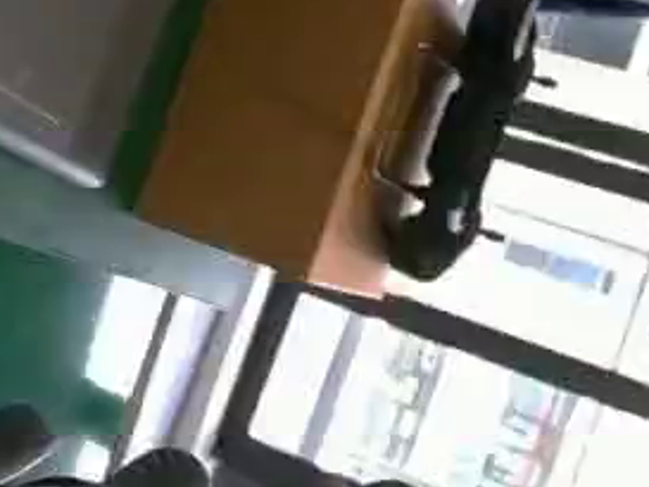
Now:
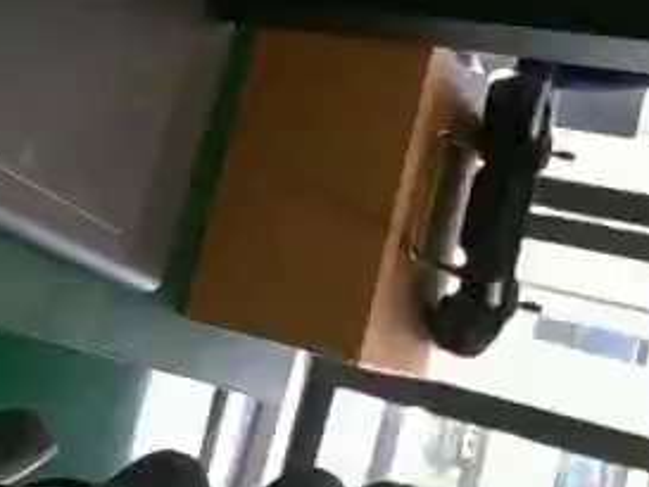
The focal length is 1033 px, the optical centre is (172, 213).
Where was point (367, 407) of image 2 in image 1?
[329, 318]
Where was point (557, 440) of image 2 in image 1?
[512, 364]
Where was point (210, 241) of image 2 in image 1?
[168, 141]
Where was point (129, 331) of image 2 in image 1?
[74, 228]
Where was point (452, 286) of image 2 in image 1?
[415, 207]
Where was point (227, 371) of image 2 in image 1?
[178, 276]
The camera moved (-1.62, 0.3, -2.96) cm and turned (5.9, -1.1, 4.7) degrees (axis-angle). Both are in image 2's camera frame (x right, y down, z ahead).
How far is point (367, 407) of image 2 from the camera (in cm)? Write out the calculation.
Same point in image 1: (329, 318)
Lens distortion: small
With the camera's turn undone = (329, 318) rotated by (-5.9, 1.1, -4.7) degrees = (365, 413)
Parallax in y = 413 − 407 = 6 px, too small to triangulate
Depth ≈ 327.0 cm
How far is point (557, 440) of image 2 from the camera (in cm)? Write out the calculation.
Same point in image 1: (512, 364)
Lens distortion: small
With the camera's turn undone = (512, 364) rotated by (-5.9, 1.1, -4.7) degrees = (557, 446)
Parallax in y = 446 − 440 = 6 px, too small to triangulate
Depth ≈ 297.1 cm
